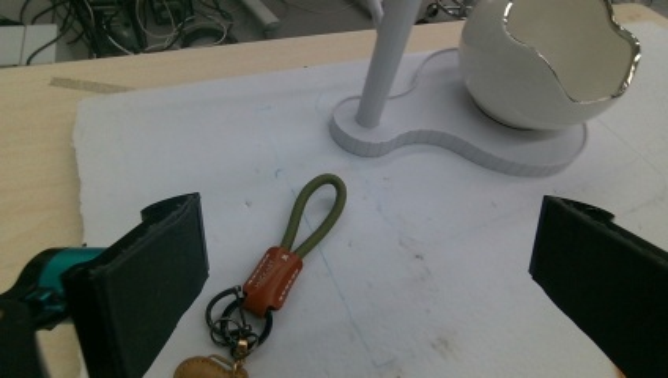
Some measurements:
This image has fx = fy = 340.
Q: Tell me the distance from the camera to the keychain at (281, 255). [centimetres] Answer in a sentence.
A: Looking through the camera, the keychain at (281, 255) is about 20.3 cm away.
Q: what's the real distance the keychain at (281, 255) to the point at (161, 189)
[centimetres] Answer in a sentence.
A: The direct distance between the keychain at (281, 255) and the point at (161, 189) works out to 9.9 cm.
Q: Please tell me whether the point at (591, 140) or the point at (161, 189) is farther from the camera. Answer in a sentence.
A: Between the point at (161, 189) and the point at (591, 140), the one that lies farther from the camera is the point at (591, 140).
Q: For this image, determine the depth of the point at (25, 251). [centimetres] Answer in a sentence.
A: From where the picture was taken, the point at (25, 251) is about 21.2 cm away.
